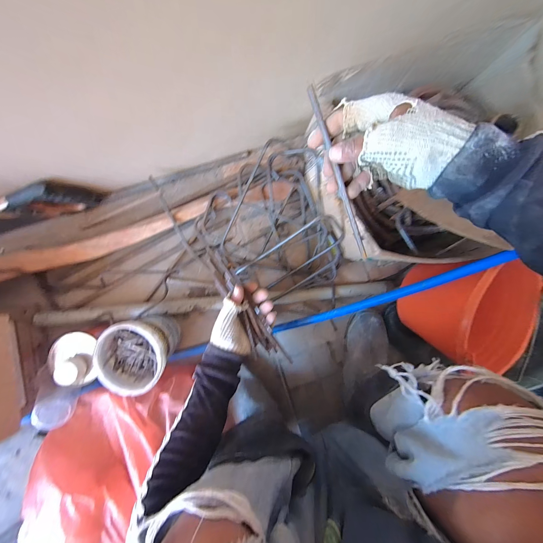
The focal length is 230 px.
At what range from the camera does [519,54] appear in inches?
16.37

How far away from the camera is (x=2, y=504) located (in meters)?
0.549

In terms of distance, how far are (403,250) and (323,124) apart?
30.6cm

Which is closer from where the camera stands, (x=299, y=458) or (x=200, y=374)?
(x=299, y=458)

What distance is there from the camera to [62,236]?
522 mm

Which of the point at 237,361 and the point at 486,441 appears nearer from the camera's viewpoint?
the point at 486,441

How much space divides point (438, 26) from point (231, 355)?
0.626 m

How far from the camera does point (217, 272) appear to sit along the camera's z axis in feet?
1.391

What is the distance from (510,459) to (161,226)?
0.563 m

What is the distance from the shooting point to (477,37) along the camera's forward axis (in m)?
0.406

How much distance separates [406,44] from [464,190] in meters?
0.325

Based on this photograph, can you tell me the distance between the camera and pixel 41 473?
408 mm

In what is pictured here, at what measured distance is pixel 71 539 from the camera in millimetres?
389

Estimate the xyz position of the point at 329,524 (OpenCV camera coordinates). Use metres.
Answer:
(0.055, 0.238, 0.219)

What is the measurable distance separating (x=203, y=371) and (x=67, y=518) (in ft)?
1.110

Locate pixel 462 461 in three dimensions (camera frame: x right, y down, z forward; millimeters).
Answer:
(136, 135, 166)

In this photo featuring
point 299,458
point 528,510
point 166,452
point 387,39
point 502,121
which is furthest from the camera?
point 502,121

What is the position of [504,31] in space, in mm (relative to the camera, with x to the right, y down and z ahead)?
(401, -413, 402)

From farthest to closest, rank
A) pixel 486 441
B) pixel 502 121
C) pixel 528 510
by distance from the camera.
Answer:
pixel 502 121 > pixel 486 441 > pixel 528 510

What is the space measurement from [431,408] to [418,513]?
83mm

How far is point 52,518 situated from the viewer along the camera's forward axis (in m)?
0.389

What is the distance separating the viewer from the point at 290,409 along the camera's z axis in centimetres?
58.0
